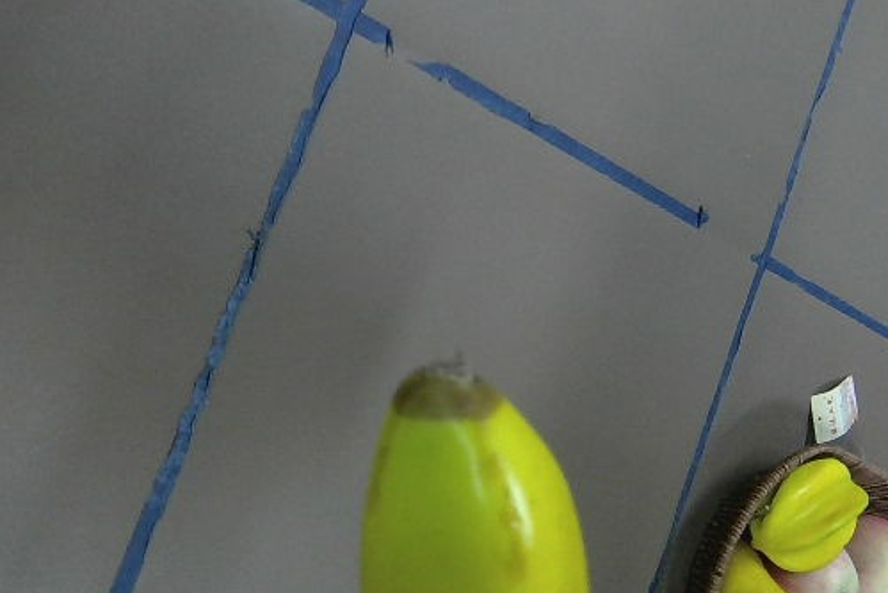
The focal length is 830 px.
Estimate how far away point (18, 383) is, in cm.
31.8
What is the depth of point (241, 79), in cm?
35.4
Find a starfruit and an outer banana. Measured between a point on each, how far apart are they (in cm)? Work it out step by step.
Starfruit: at (807, 524), depth ≈ 58.9 cm
Outer banana: at (472, 528), depth ≈ 14.1 cm
Offset in the image plane ≈ 29.9 cm
Depth offset = 58.9 − 14.1 = 44.8 cm
Distance = √(offset in the image plane² + depth offset²) = √(29.9² + 44.8²) = 53.9 cm
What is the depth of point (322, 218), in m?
0.389
